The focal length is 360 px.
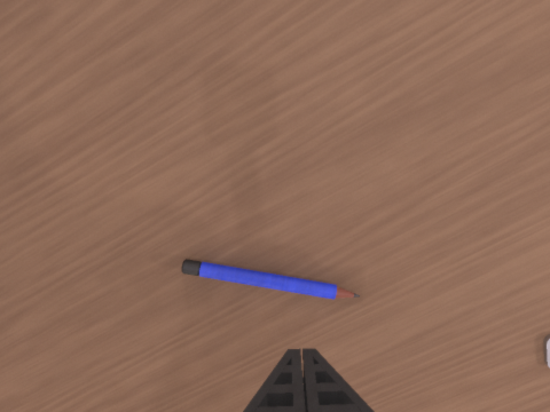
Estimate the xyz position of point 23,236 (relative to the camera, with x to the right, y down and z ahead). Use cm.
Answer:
(-14.3, 1.8, 20.8)

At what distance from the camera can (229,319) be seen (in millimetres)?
218

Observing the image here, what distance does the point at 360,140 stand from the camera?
184mm

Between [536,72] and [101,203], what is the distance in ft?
0.771

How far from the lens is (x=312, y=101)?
0.180 m

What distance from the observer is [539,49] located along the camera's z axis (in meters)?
0.169

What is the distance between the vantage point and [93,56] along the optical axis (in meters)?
0.179

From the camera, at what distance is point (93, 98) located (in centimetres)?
18.4

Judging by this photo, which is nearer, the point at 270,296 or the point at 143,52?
the point at 143,52

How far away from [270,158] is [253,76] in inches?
1.65

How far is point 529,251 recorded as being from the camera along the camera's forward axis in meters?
0.198

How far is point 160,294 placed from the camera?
8.46 inches

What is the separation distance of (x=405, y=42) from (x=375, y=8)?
21 millimetres

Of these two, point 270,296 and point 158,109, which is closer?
point 158,109

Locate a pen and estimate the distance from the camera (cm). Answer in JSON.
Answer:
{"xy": [265, 279], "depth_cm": 20.1}

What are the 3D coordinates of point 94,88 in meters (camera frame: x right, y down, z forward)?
(-0.091, -0.059, 0.183)

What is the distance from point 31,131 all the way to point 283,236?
0.473ft
